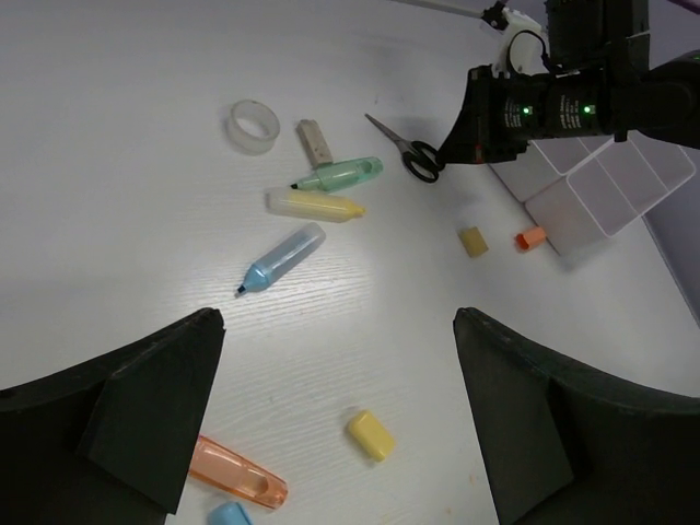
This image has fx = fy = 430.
Identify the one closer to the camera: the spot at column 453, row 310 or the spot at column 513, row 356. the spot at column 513, row 356
Which object lies further away from the lens, the spot at column 127, row 358 or the spot at column 406, row 339? the spot at column 406, row 339
Distance of the spot at column 406, row 339 relative to the spot at column 155, row 260? approximately 23.9 centimetres
If you stretched a string from the spot at column 128, row 470 straight to the spot at column 453, row 310, how long would it be? approximately 40.2 centimetres
From where the camera sits, does the spot at column 128, row 470 lie nearer than the spot at column 155, row 260? Write 1 for yes and 0 for no. 1
From the camera, how far is the spot at column 500, row 429? approximately 10.5 centimetres
How far are the spot at column 513, row 356 and the spot at column 127, row 358 from each other? approximately 8.8 centimetres
